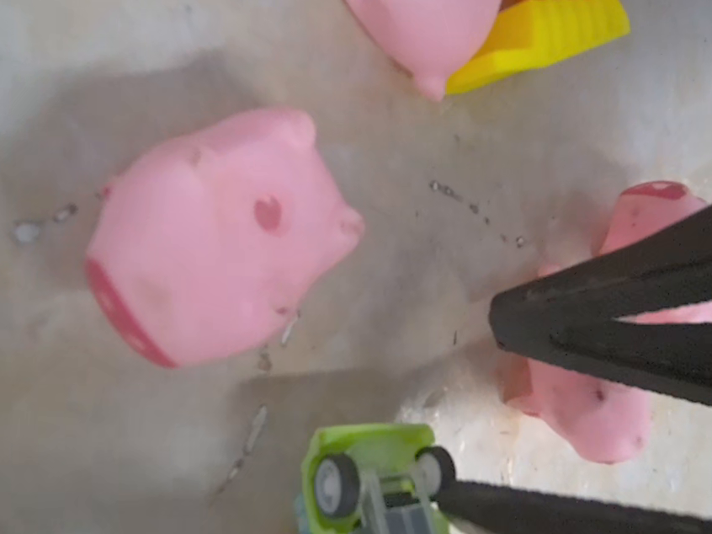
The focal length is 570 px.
> Give the position of the pink pig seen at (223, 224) in the camera frame (x forward, y left, z up), in centimeters.
(8.0, 2.1, 1.2)
